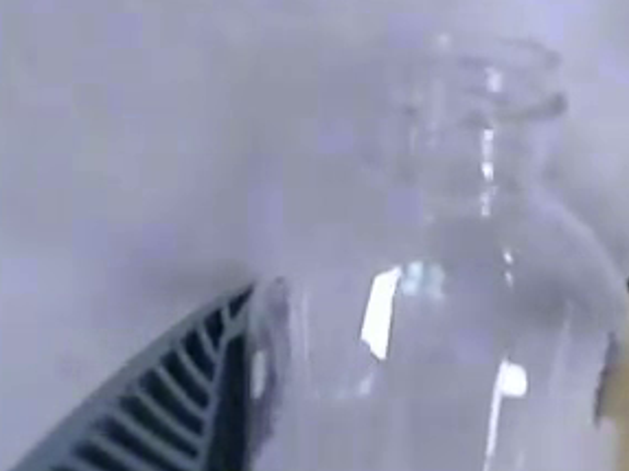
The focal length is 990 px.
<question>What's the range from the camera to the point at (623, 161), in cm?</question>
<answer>Estimated at 12.0 cm.</answer>
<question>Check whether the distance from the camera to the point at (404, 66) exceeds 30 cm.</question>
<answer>No</answer>
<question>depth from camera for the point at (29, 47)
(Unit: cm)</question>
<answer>Looks like 12.1 cm.</answer>
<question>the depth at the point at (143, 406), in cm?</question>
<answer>About 11.4 cm.</answer>
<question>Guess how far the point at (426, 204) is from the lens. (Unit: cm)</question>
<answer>Depth: 13.3 cm.</answer>
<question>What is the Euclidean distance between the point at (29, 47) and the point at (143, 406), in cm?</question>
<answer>It comes to 4.5 cm.</answer>
